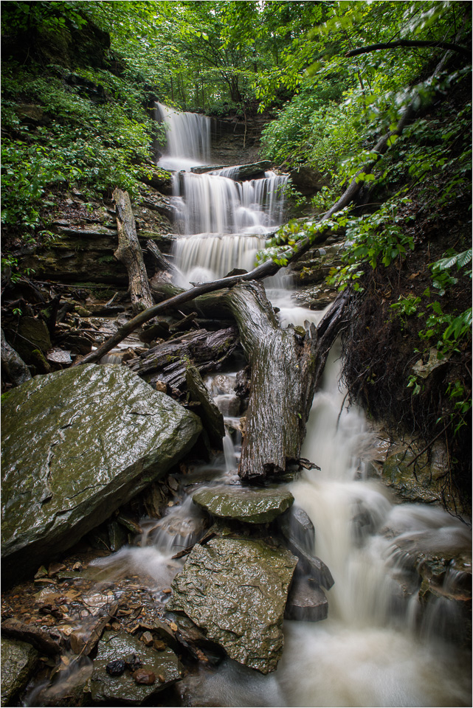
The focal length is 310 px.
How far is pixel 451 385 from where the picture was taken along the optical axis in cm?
267

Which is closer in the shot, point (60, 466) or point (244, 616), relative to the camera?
point (244, 616)

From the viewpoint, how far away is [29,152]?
4.84 meters

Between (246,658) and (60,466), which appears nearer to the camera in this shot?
(246,658)

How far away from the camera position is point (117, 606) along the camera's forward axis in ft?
7.20

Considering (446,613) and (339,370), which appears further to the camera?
(339,370)

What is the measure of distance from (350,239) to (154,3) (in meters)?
12.6

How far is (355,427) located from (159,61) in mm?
16436

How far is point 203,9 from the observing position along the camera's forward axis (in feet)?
44.3

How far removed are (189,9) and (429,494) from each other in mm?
18502

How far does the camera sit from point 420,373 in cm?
299

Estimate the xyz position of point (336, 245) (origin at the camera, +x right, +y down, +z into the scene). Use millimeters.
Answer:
(2266, -2476, 7082)

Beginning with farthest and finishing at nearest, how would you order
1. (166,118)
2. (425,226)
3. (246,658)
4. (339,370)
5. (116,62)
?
1. (166,118)
2. (116,62)
3. (339,370)
4. (425,226)
5. (246,658)

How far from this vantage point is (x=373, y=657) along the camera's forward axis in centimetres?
209

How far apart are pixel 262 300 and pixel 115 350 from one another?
9.06ft

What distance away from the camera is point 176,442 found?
3285 mm

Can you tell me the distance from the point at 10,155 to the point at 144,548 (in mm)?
5771

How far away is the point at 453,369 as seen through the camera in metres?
2.73

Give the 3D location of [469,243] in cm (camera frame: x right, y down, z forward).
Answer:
(234, -111, 312)

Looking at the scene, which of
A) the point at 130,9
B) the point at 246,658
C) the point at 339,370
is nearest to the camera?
the point at 246,658

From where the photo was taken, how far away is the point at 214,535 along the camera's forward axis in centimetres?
268

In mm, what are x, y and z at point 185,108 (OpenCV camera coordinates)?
(-2829, -13671, 17297)

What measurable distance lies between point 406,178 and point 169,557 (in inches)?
222
